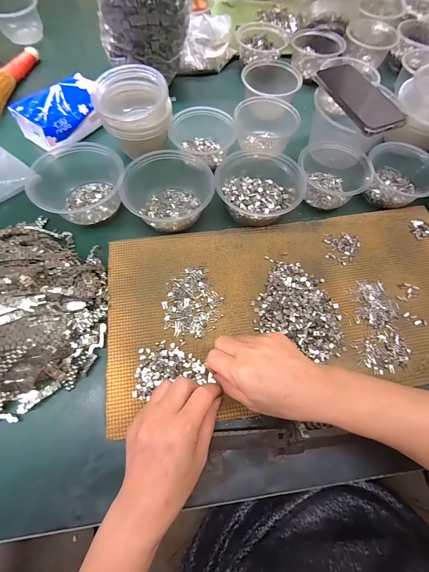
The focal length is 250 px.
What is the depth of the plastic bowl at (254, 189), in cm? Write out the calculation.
Endpoints: (215, 187), (306, 187)
True size: about 14.7 cm
Apparent size = 306 - 215 = 91 px
Depth = focal length * true size / apparent size = 250 * 14.7 / 91 = 40.4 cm
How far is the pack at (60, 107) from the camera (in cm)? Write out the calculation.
Endpoints: (14, 119), (94, 82)
True size: about 15.9 cm
Apparent size = sqrt((94 - 14)^2 + (119 - 82)^2) = 88 px
Depth = focal length * true size / apparent size = 250 * 15.9 / 88 = 45.2 cm
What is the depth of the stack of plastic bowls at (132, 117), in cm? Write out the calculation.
Endpoints: (132, 64), (132, 159)
True size: about 16.2 cm
Apparent size = 159 - 64 = 95 px
Depth = focal length * true size / apparent size = 250 * 16.2 / 95 = 42.6 cm
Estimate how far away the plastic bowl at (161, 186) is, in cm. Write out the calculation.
Endpoints: (119, 191), (214, 191)
True size: about 15.0 cm
Apparent size = 214 - 119 = 95 px
Depth = focal length * true size / apparent size = 250 * 15.0 / 95 = 39.5 cm
